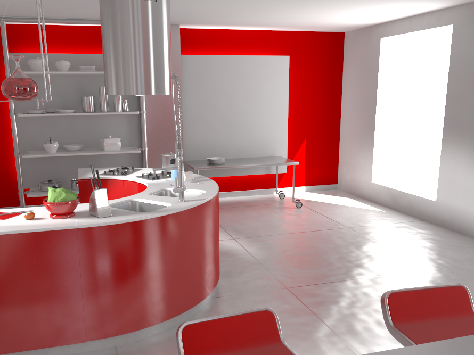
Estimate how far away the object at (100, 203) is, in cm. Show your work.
Endpoints: (100, 188), (100, 218)
True size ≈ 19.3 cm
Size in pixels = 218 − 188 = 30 px
Focal length ≈ 470 px
Distance from the camera = focal length × true size ÷ size in pixels = 470 × 19.3 ÷ 30 = 302.4 cm
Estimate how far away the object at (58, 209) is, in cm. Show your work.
Endpoints: (43, 203), (78, 202)
True size ≈ 23.2 cm
Size in pixels = √((78 − 43)² + (203 − 202)²) = 35 px
Distance from the camera = focal length × true size ÷ size in pixels = 470 × 23.2 ÷ 35 = 311.5 cm
